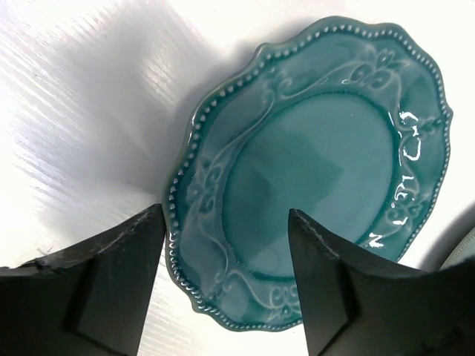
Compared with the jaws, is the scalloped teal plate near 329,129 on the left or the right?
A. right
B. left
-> A. right
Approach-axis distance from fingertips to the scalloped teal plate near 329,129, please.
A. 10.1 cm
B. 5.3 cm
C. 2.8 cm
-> B. 5.3 cm
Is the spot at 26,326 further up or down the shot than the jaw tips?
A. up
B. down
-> B. down
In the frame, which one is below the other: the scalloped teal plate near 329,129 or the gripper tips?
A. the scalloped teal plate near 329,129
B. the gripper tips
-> B. the gripper tips
